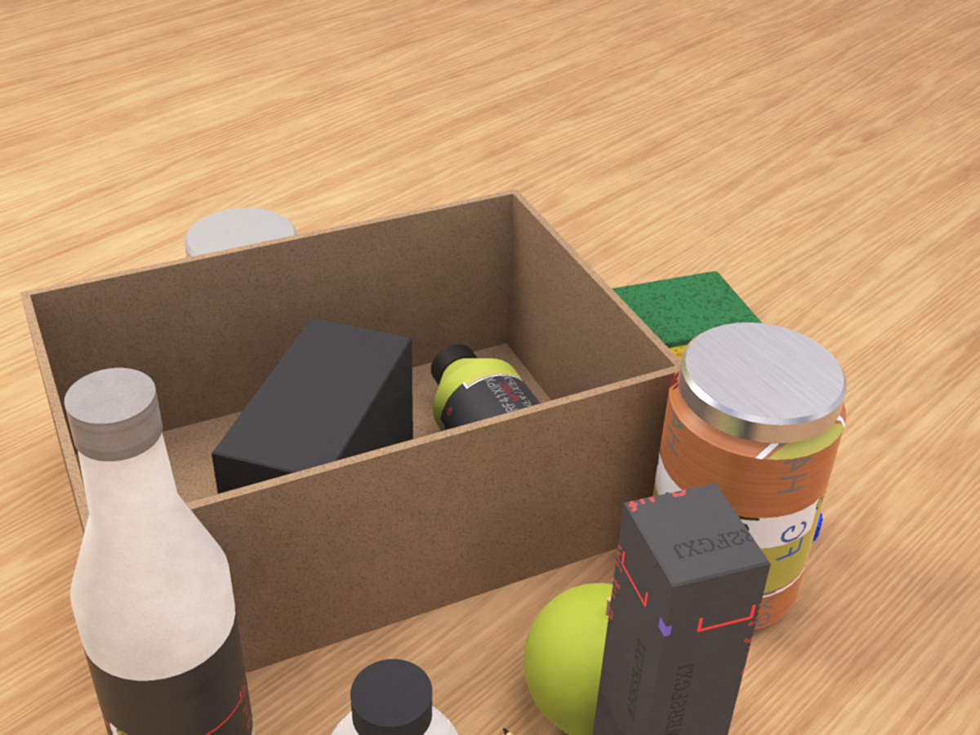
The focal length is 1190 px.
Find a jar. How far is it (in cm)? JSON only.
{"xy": [758, 439], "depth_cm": 54.2}
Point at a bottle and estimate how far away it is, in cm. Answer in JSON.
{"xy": [149, 576], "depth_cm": 43.1}
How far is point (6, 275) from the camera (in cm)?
86.9
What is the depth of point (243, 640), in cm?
58.1
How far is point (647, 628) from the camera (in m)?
0.436
